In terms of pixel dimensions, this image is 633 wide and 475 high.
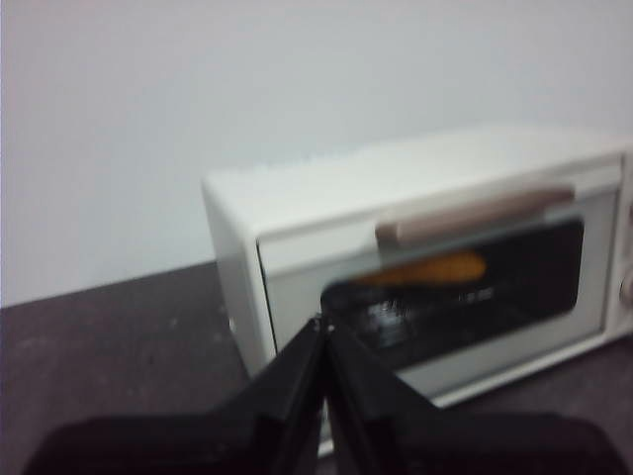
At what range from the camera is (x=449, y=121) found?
858mm

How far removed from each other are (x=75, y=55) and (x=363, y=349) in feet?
2.27

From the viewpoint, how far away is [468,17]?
2.641ft

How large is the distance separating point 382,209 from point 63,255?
2.008 feet

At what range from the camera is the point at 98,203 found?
27.31 inches

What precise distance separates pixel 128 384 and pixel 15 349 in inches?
8.02

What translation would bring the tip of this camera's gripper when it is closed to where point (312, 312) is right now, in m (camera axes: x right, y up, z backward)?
(-0.009, -0.018, -0.161)

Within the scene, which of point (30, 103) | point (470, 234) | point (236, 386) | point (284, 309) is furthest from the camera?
point (30, 103)

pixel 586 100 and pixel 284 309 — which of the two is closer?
pixel 284 309

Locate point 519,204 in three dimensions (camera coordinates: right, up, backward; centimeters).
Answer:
(12.3, 2.1, -28.3)

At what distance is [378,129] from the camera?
813 mm

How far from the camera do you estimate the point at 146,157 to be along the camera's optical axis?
69.7cm

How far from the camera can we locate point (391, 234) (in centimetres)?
26.5

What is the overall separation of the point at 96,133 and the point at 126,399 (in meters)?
0.41

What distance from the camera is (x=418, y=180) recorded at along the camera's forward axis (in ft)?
1.03

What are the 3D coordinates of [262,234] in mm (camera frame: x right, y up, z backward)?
(-35, 2, -256)

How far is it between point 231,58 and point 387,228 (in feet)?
1.75

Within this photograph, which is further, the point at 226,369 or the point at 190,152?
the point at 190,152

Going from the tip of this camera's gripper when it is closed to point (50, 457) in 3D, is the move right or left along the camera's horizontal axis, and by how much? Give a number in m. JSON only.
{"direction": "left", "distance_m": 0.033}

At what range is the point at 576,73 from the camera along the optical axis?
3.044ft

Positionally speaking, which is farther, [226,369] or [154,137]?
[154,137]

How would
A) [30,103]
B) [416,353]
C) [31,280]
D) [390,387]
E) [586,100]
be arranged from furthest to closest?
[586,100] → [31,280] → [30,103] → [416,353] → [390,387]

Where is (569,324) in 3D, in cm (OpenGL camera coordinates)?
(20.8, -7.3, -38.4)

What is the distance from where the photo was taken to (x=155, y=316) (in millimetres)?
610

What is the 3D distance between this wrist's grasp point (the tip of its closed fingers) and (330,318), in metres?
0.008

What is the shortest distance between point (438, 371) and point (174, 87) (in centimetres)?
56.5

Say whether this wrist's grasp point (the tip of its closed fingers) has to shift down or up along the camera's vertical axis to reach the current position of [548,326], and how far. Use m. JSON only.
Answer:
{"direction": "down", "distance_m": 0.044}
